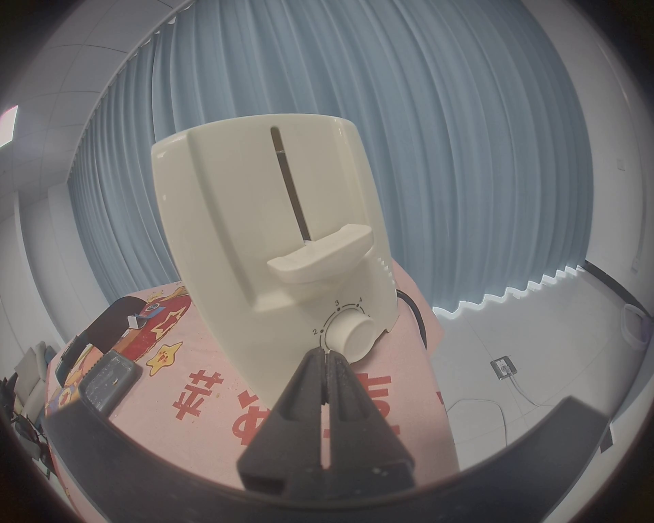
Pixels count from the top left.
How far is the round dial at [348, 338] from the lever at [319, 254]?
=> 47 millimetres.
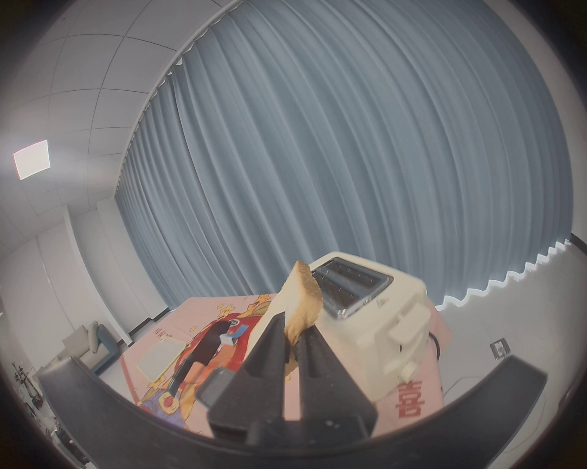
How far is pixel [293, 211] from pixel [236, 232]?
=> 527 millimetres.
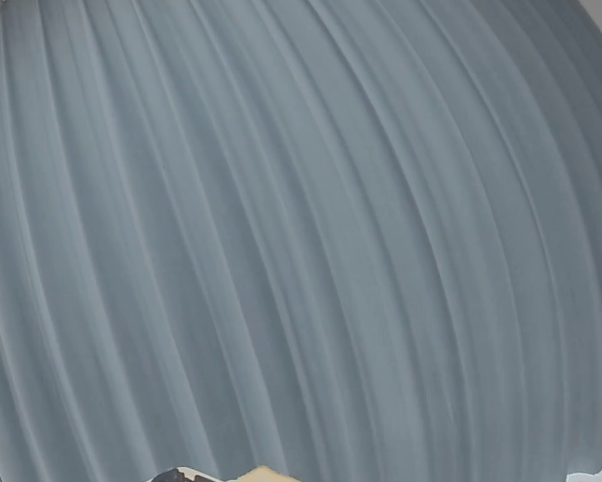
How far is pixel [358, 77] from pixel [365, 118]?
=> 136 millimetres.
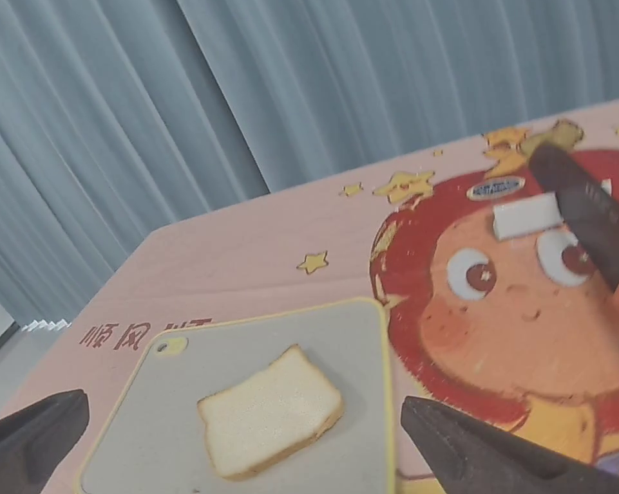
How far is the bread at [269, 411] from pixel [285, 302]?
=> 122 millimetres.
